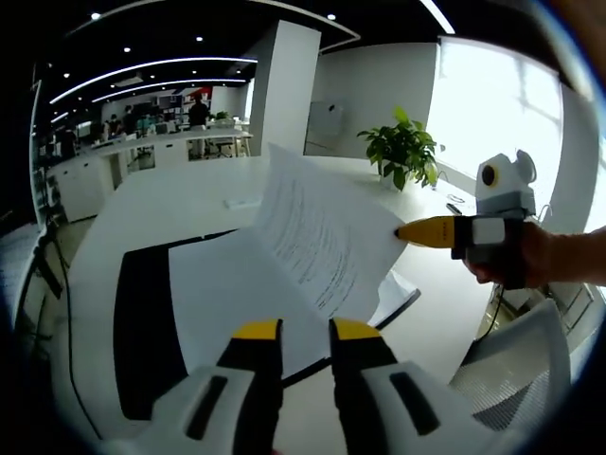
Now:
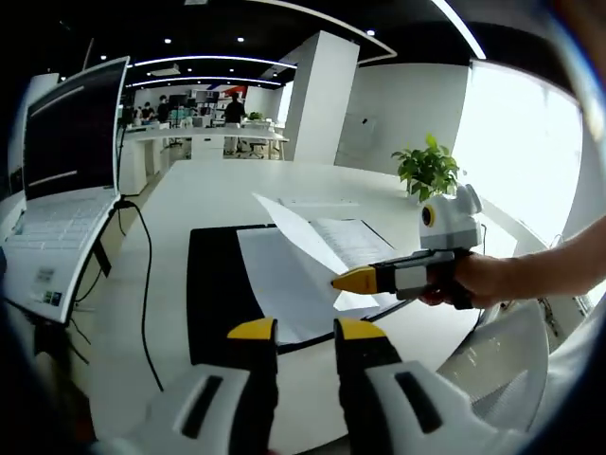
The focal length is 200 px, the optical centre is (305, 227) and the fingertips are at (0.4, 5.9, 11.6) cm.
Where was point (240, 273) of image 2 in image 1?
[166, 304]
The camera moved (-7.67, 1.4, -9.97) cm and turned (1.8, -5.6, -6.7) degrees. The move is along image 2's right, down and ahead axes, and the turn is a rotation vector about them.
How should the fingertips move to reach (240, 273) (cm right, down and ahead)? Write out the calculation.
Same point in image 1: (166, 304)
Lens distortion: too large to triangulate
Depth ≈ 33.8 cm
Right of the camera ≈ -11.5 cm
Down from the camera ≈ 8.1 cm
Offset = (right, down, depth) − fingertips = (-11.5, 8.1, 33.8) − (0.4, 5.9, 11.6) = (-11.9, 2.2, 22.2) cm
Between the fingers? no
